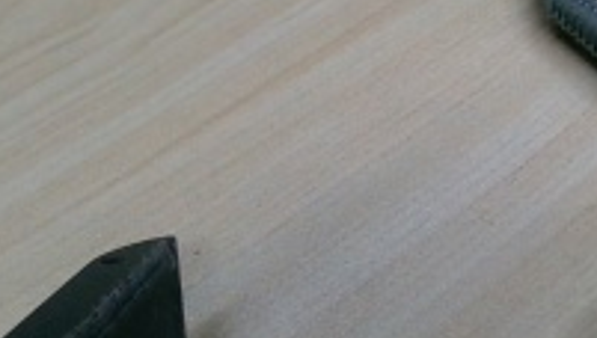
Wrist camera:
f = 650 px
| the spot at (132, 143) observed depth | 13.1 centimetres |
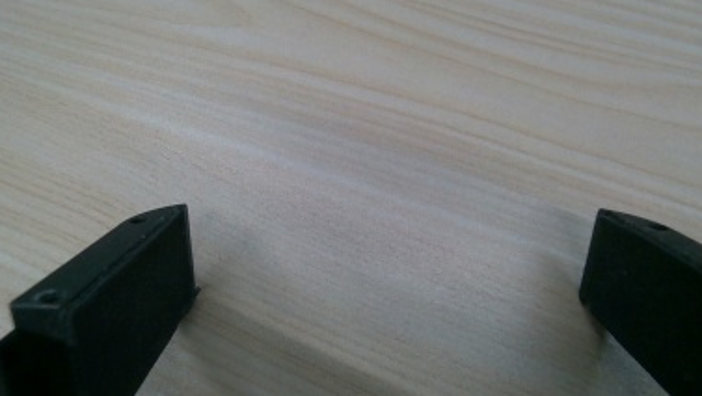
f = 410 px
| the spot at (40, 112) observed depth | 12.3 centimetres |
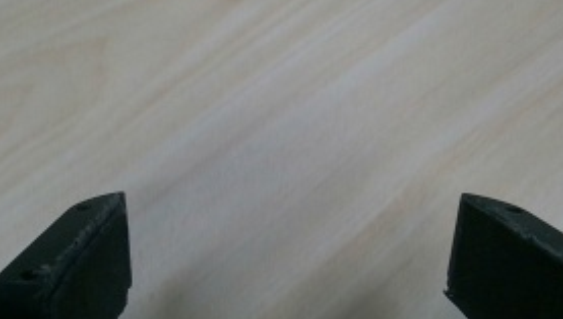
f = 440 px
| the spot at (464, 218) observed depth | 9.4 centimetres |
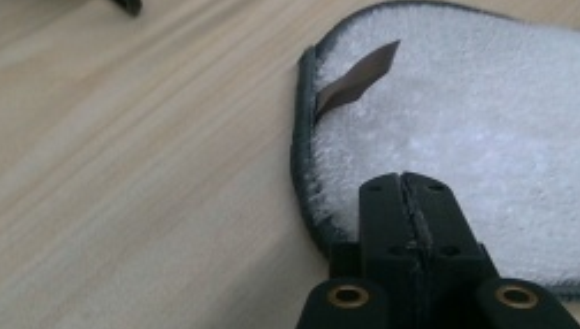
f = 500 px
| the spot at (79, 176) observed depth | 13.7 centimetres |
